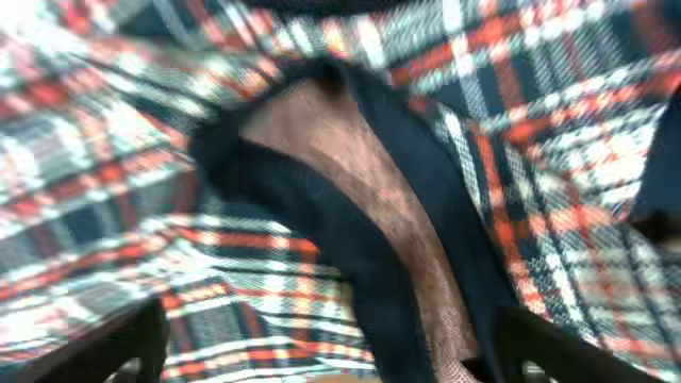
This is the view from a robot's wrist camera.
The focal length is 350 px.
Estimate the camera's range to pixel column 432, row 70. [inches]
4.8 in

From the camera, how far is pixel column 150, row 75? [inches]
4.3 in

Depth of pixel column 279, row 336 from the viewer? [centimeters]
15.6 cm

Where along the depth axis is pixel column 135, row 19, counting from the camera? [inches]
5.2 in

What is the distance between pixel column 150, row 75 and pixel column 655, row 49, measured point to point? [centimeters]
16.3 cm

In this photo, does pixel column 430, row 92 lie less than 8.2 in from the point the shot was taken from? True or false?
true

